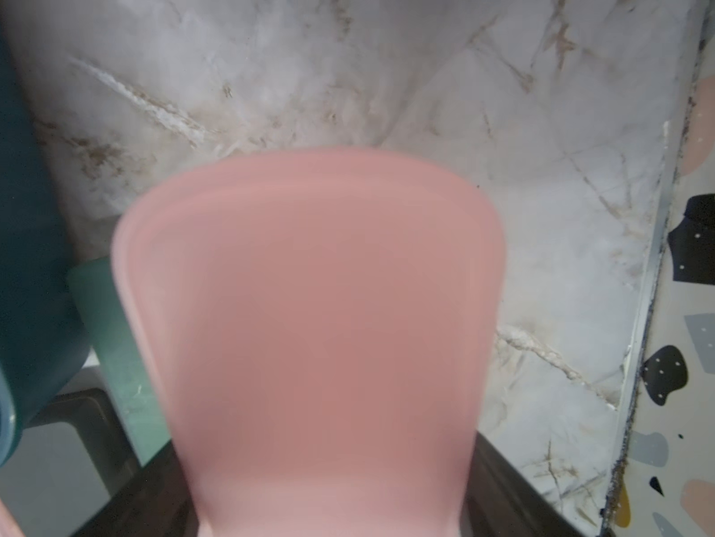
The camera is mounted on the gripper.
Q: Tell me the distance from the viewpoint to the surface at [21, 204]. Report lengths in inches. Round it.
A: 5
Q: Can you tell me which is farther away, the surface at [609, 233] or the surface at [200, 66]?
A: surface at [609, 233]
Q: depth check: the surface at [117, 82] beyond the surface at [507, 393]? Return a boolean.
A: False
